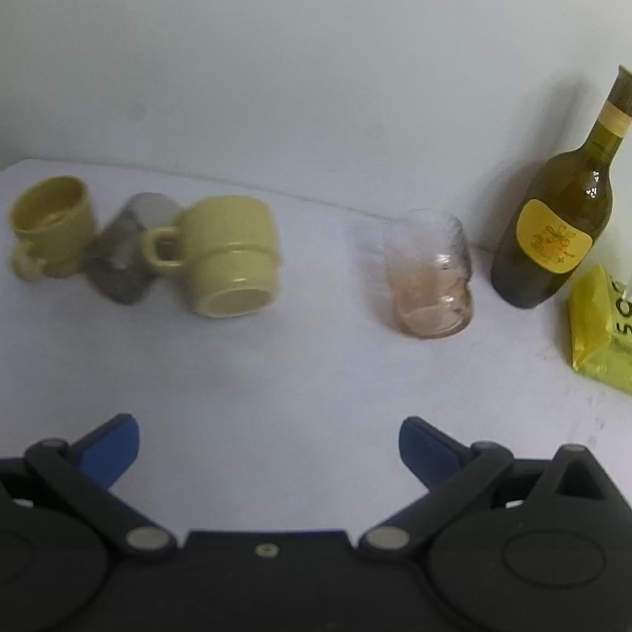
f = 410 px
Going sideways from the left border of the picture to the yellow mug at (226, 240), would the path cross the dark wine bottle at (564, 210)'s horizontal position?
no
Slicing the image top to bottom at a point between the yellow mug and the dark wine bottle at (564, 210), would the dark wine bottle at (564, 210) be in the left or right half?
right
